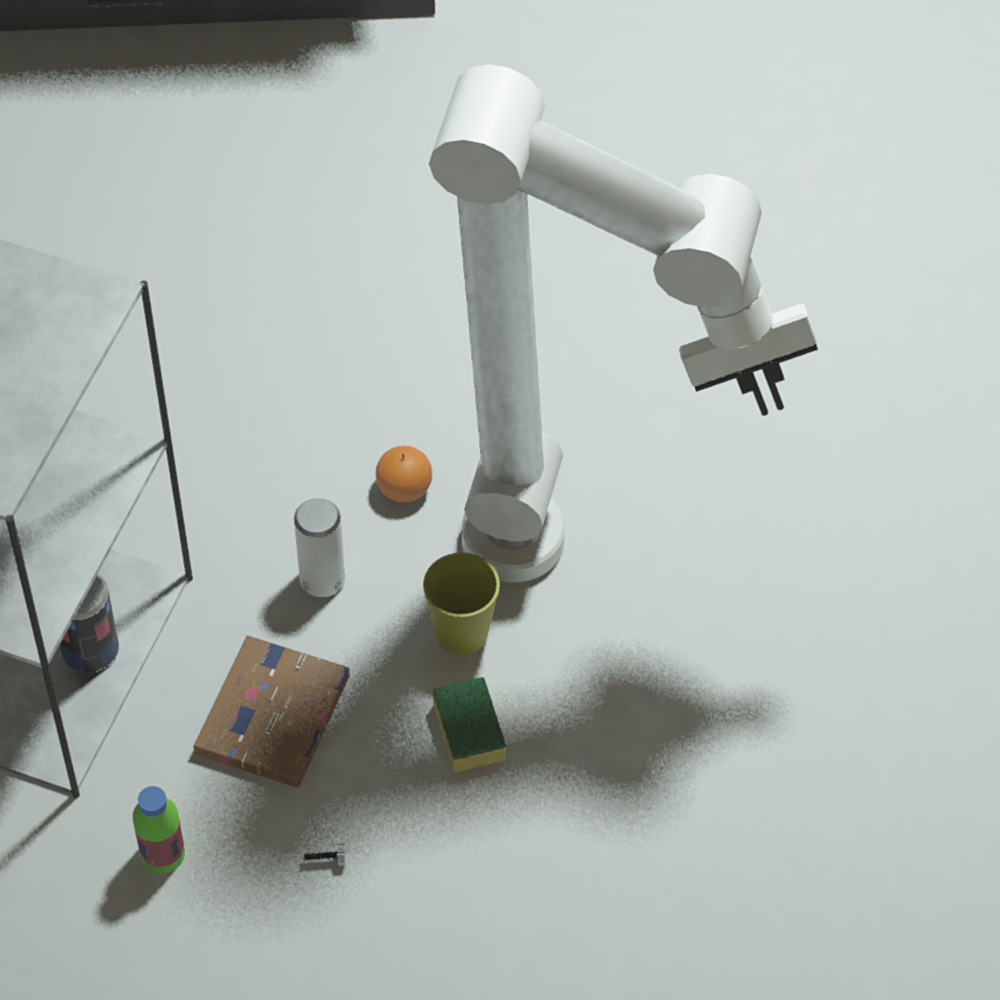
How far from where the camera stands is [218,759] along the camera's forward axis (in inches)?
127.77

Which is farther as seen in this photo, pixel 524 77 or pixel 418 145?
pixel 418 145

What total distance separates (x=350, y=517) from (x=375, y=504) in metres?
0.034

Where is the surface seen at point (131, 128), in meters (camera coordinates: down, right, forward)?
(-0.481, -0.477, 3.780)

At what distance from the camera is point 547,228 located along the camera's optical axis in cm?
368.8

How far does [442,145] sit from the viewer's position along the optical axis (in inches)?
110.05

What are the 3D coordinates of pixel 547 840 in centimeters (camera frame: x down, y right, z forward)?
(37.3, 5.2, 319.8)

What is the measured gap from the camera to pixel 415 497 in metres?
3.424

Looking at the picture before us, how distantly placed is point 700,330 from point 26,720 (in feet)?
3.146

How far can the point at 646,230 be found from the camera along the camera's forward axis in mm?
2898

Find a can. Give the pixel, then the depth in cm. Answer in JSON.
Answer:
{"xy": [92, 632], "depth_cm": 323.7}

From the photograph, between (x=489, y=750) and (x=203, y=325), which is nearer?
(x=489, y=750)

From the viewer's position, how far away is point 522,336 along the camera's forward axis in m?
3.058

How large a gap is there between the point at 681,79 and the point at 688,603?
2.672 ft

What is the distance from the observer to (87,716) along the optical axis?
10.745 ft

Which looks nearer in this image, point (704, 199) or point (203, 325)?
point (704, 199)

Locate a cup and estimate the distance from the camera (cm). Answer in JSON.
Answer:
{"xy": [461, 600], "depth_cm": 334.7}

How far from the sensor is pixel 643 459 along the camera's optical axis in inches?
137.29

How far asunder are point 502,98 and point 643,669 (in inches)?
31.08
